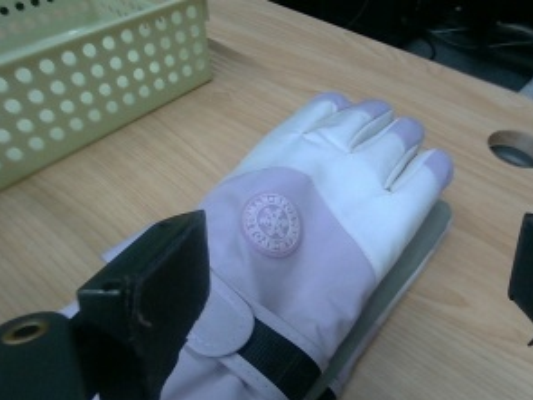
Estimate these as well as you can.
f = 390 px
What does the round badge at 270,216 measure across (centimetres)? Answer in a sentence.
A gripper closing on the round badge at 270,216 needs an opening of about 2.6 centimetres.

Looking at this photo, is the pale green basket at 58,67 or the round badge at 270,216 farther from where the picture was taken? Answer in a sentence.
Of the pale green basket at 58,67 and the round badge at 270,216, the more remote from the camera is the pale green basket.

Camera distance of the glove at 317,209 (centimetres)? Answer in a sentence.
Along the camera's viewing axis, the glove at 317,209 is 18.6 centimetres out.

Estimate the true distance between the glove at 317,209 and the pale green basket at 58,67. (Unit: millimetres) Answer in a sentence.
The pale green basket at 58,67 lies at a distance from the glove at 317,209 of about 212 millimetres.

